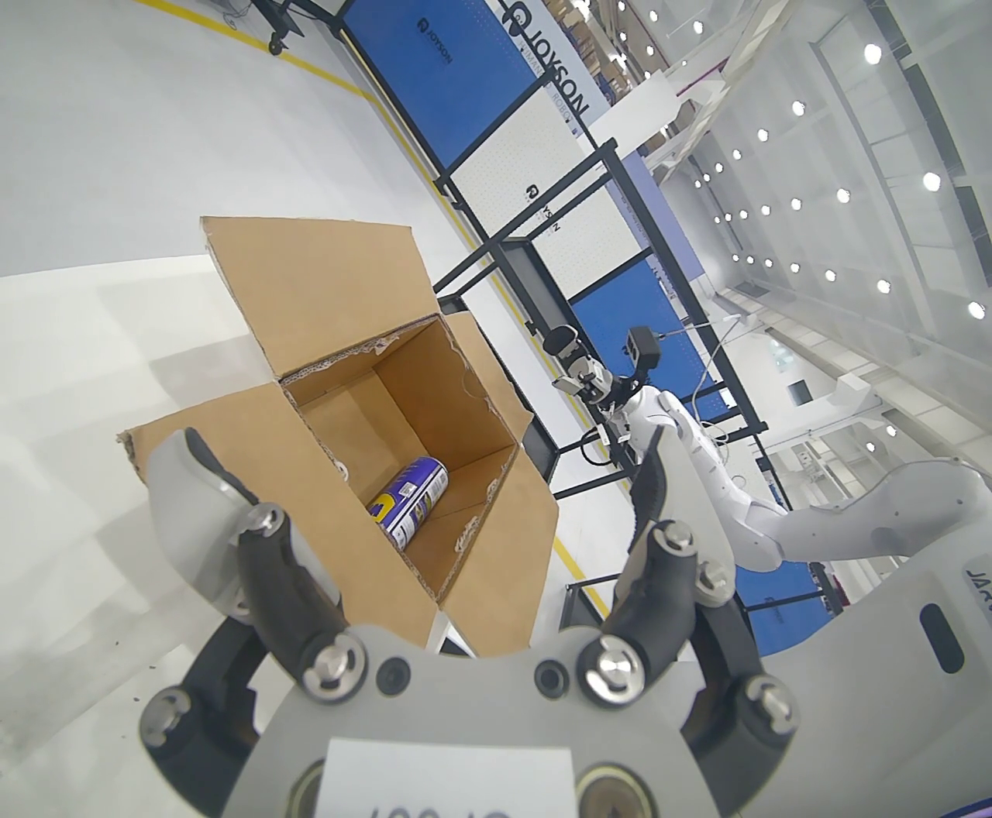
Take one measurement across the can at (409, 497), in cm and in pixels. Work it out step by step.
Physical size ≈ 6.2 cm
Opposite edges: (392, 482), (428, 513)
Size in pixels = √((428 - 392)² + (513 - 482)²) = 48 px
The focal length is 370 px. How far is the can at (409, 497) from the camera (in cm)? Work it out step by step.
Distance = focal length · physical size / size in pixels = 370 · 6.2 / 48 = 47.8 cm
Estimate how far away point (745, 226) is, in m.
5.024
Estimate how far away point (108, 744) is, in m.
0.226
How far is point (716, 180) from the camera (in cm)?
492.4
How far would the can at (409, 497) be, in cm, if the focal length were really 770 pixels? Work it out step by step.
Distance = focal length · physical size / size in pixels = 770 · 6.2 / 48 = 99.5 cm
